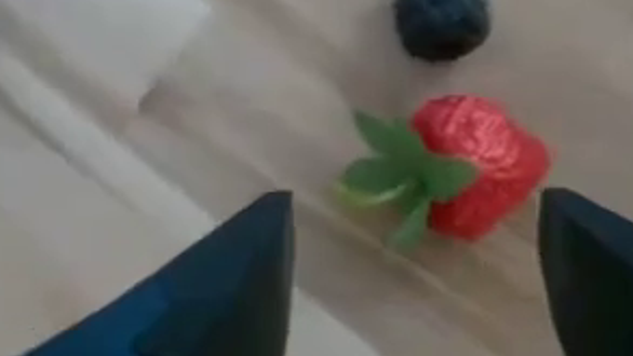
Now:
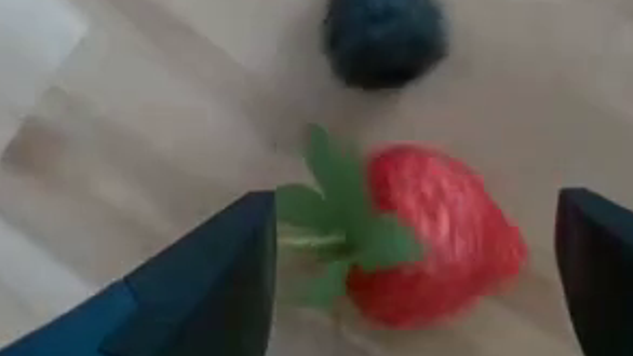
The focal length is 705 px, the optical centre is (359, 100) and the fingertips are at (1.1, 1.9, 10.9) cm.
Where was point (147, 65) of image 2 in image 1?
[255, 38]
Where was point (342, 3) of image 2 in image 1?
out of view
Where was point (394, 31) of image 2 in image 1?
[449, 13]
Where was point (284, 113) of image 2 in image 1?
[360, 78]
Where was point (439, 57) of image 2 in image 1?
[484, 36]
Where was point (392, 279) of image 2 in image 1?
[449, 205]
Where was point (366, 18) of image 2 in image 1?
[428, 4]
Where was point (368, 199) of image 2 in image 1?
[426, 147]
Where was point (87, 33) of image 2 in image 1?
[210, 12]
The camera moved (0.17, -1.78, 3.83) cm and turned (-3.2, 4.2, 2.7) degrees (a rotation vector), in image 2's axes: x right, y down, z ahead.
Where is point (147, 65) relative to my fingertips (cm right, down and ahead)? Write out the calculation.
Match in image 1: (255, 38)
Lens distortion: small
Without the rotation = (255, 38) rotated by (3.2, -4.2, -2.7) degrees = (197, 3)
Disparity in y = 3 − 65 = -62 px
Pixels from centre = 3 − 100 = -97 px
Depth = (focal length × move down − pixels from centre × move ahead) ÷ disparity = (705 × (-1.78) − (-97) × 3.83) ÷ (-62) = (-1254.9 − (-371.51)) ÷ (-62) = -883.39 ÷ (-62) = 14.2 cm
Right of the camera = (x − centre x) × depth ÷ focal length = (147 − 359) × 14.2 ÷ 705 = -4.3 cm
Down from the camera = (y − centre y) × depth ÷ focal length = (65 − 100) × 14.2 ÷ 705 = -0.7 cm
Offset = (right, down, depth) − fingertips = (-4.3, -0.7, 14.2) − (1.1, 1.9, 10.9) = (-5.4, -2.6, 3.3) cm
Would the fingertips close on that exact spot? no
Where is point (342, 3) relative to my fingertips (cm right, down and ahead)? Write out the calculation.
Match in image 1: out of view, so can't triangulate
Depth ≈ 12.6 cm
Right of the camera = (x − centre x) × depth ÷ focal length = (342 − 359) × 12.6 ÷ 705 = -0.3 cm
Down from the camera = (y − centre y) × depth ÷ focal length = (3 − 100) × 12.6 ÷ 705 = -1.7 cm
Offset = (right, down, depth) − fingertips = (-0.3, -1.7, 12.6) − (1.1, 1.9, 10.9) = (-1.4, -3.6, 1.7) cm
Would the fingertips close on that exact spot? no
